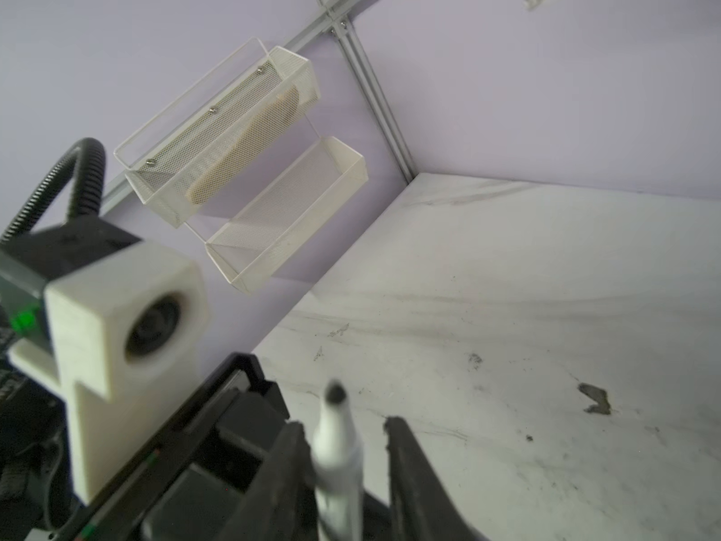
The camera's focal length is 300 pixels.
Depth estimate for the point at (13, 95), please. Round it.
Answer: 41 centimetres.
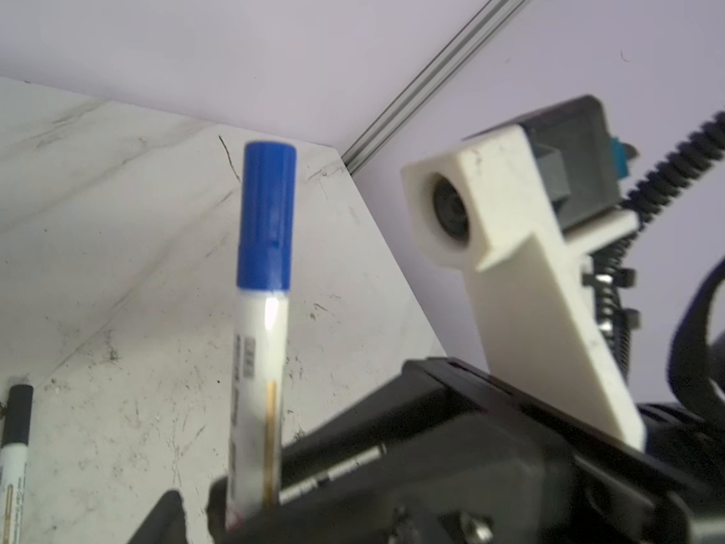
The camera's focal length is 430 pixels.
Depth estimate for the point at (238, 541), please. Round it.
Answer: 10 centimetres.
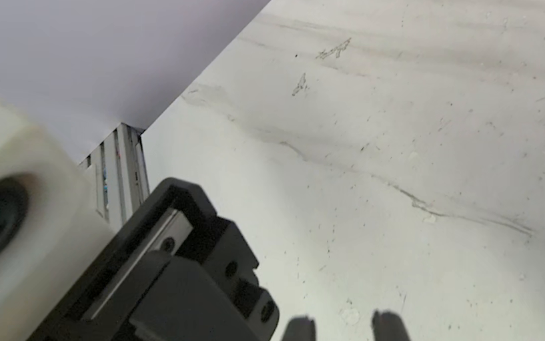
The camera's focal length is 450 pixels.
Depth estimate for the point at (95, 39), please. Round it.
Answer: 63 centimetres.
